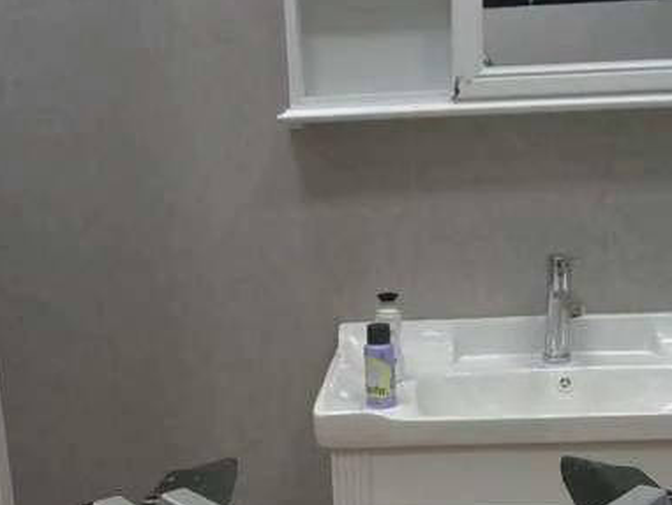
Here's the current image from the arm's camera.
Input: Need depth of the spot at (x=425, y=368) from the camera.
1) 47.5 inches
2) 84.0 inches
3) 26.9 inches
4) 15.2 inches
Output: 1) 47.5 inches
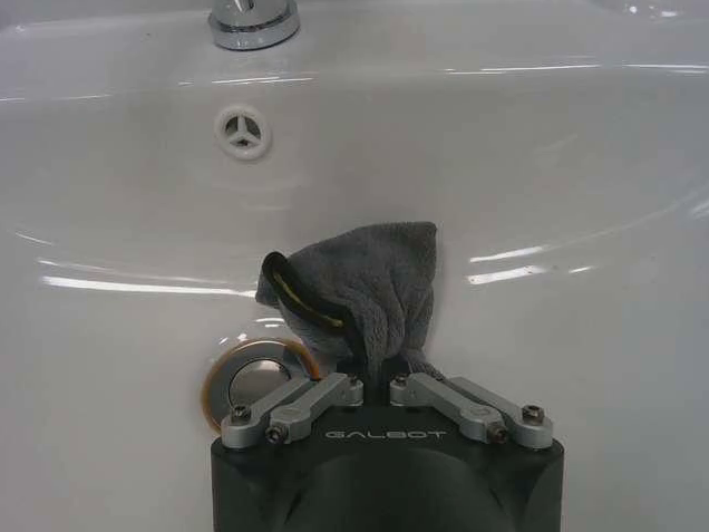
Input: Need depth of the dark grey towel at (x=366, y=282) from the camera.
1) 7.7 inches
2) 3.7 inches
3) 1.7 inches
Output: 1) 7.7 inches
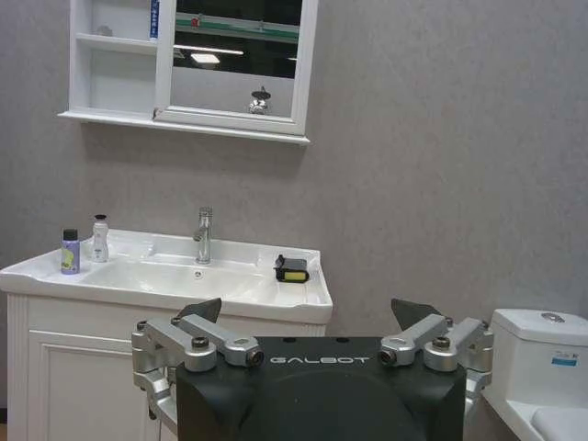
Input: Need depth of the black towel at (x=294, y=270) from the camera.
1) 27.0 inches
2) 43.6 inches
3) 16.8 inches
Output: 2) 43.6 inches
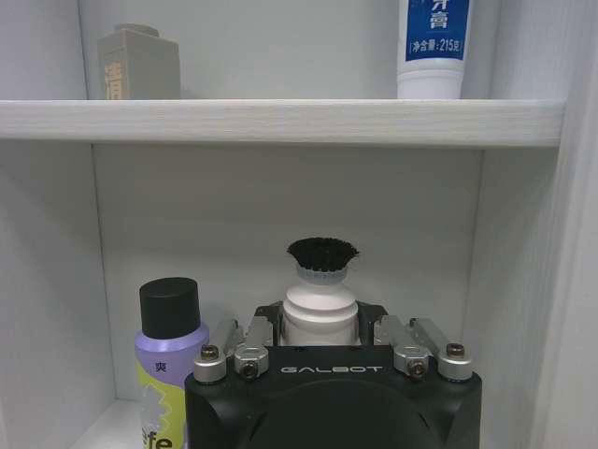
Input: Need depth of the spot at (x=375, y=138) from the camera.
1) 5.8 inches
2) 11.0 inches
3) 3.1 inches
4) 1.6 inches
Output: 1) 5.8 inches
